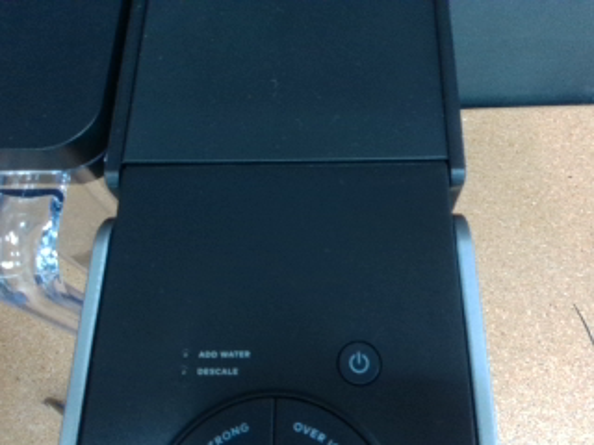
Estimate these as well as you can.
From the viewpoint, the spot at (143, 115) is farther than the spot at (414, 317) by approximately 3.4 centimeters.
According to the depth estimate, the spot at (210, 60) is 20.8 centimeters from the camera.
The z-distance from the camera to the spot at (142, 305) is 17.2 centimeters.
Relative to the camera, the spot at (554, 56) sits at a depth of 51.5 centimeters.
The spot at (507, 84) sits 54.5 centimeters from the camera.
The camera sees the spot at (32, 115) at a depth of 20.2 centimeters.
